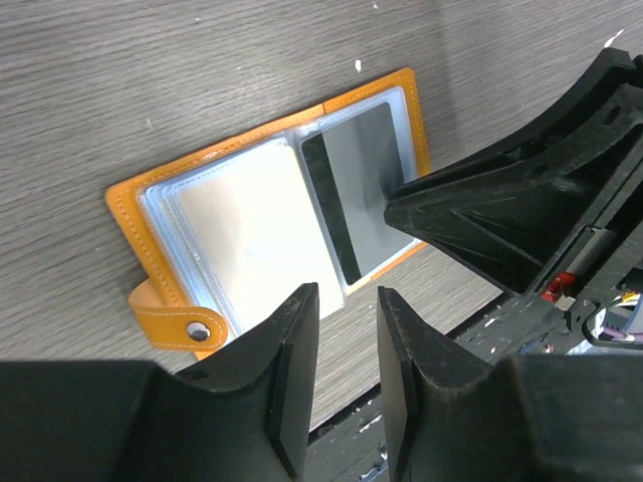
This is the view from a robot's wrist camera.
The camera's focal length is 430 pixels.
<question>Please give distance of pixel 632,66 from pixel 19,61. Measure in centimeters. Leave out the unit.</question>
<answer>22.5</answer>
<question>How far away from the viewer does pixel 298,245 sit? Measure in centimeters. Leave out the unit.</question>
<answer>21.2</answer>
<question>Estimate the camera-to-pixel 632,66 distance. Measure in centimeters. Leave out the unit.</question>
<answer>16.1</answer>
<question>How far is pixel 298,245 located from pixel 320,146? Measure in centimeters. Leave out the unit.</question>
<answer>4.9</answer>
